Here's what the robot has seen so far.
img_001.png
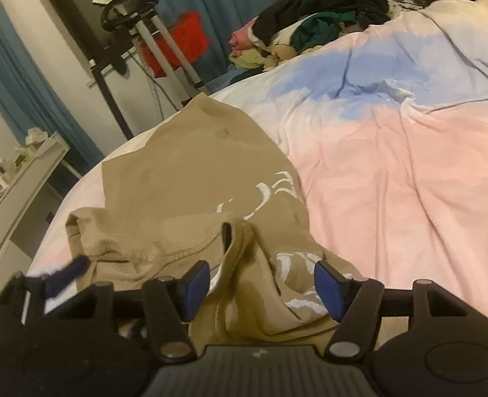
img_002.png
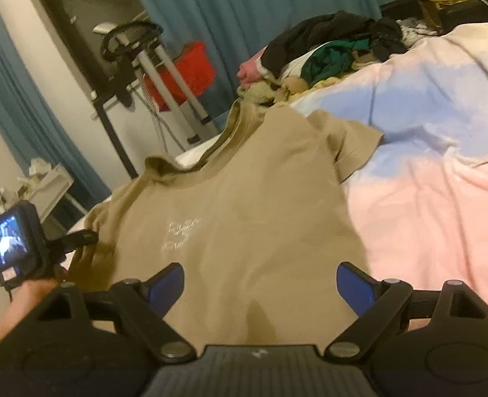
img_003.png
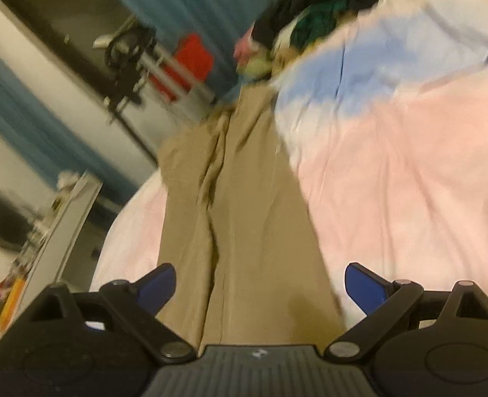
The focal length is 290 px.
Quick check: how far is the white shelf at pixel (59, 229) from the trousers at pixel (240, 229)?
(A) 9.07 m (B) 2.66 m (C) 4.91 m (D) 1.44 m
D
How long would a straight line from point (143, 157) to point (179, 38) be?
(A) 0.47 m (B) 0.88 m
B
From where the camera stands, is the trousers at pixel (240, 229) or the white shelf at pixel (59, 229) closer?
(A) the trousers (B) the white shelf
A
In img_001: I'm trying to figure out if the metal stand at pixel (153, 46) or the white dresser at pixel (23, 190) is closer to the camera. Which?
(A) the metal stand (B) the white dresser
A
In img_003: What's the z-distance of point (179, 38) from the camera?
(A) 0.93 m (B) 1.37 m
B
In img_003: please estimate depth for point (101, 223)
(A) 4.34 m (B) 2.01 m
B
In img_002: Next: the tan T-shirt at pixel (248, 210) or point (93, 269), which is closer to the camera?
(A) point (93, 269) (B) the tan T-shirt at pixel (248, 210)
B
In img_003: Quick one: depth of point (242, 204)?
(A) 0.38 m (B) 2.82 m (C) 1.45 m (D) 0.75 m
A
